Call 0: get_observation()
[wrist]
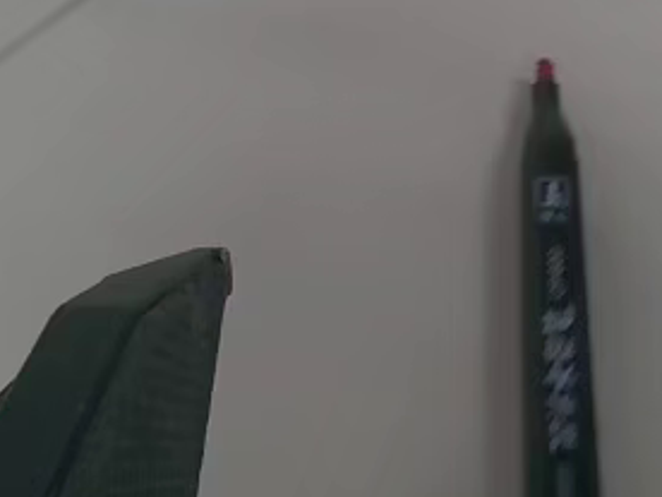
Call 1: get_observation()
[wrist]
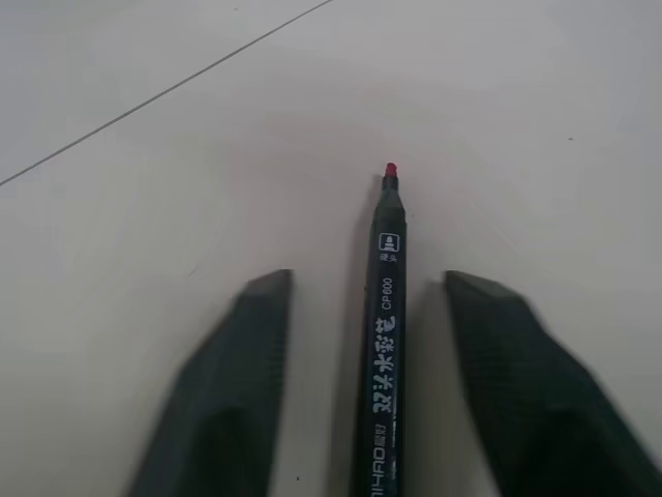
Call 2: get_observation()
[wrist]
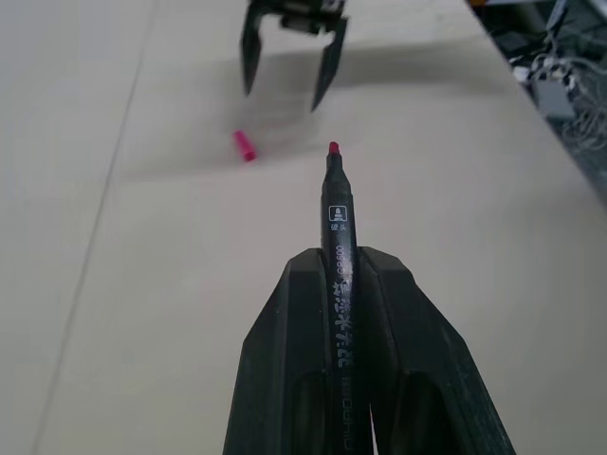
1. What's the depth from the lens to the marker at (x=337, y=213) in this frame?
9.2 cm
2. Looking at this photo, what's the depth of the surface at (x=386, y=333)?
6.3 cm
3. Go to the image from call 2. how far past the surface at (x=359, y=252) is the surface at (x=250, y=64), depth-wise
22.8 cm
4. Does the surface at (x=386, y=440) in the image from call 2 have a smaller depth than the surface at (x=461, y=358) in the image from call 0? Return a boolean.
True
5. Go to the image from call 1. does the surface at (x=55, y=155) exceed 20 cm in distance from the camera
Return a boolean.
False
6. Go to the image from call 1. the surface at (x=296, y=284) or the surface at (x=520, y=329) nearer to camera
The surface at (x=520, y=329)
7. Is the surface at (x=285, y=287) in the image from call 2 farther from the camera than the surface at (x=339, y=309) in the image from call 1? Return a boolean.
False
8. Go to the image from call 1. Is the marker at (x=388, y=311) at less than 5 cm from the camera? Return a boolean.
False
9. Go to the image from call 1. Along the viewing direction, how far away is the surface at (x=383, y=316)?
9.0 cm
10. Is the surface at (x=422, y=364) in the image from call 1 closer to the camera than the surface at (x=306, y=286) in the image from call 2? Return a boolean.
False
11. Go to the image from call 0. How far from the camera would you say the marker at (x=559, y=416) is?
14.3 cm
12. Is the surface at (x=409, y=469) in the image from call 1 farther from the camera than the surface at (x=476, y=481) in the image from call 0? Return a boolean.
False
